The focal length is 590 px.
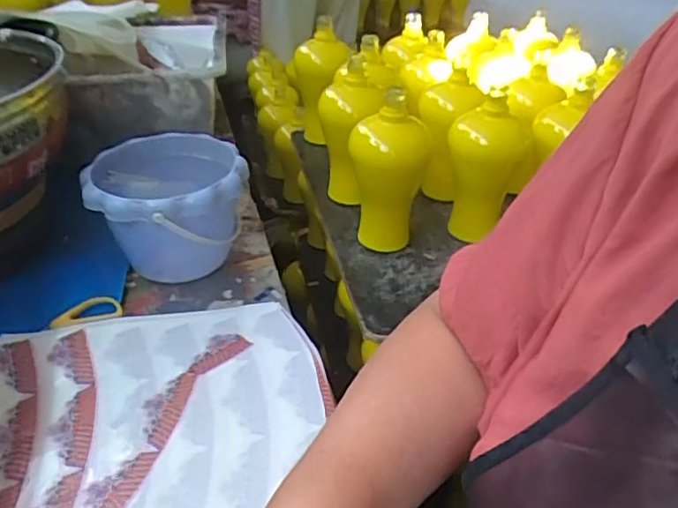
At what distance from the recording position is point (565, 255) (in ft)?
0.863

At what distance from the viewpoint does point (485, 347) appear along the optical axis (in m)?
0.341

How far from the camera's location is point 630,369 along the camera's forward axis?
0.718 feet

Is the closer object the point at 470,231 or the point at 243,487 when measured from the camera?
the point at 243,487

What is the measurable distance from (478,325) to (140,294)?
381 millimetres

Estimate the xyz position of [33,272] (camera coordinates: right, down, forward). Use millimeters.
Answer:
(-325, 19, 625)

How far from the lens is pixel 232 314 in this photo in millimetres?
571

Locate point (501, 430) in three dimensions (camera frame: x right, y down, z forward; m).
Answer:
(0.075, 0.081, 0.270)

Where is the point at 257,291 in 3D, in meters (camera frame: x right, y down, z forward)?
(-0.084, 0.039, 0.607)

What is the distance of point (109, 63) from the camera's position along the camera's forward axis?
781mm

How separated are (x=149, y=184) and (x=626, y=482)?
0.559 m

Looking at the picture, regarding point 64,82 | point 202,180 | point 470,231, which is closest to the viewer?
point 202,180

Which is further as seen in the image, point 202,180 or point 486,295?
point 202,180

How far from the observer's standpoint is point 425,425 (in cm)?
32.9

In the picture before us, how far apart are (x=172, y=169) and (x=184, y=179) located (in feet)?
0.062

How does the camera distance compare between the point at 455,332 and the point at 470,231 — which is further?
the point at 470,231

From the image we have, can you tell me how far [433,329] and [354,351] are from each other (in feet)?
1.876

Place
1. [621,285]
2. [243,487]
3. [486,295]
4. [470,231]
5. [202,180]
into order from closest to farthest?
[621,285]
[486,295]
[243,487]
[202,180]
[470,231]

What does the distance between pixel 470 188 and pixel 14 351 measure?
54.5cm

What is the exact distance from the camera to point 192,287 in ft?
2.019

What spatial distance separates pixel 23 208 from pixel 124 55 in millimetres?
292

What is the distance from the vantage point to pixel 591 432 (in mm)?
223

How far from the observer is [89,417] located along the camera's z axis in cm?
47.1
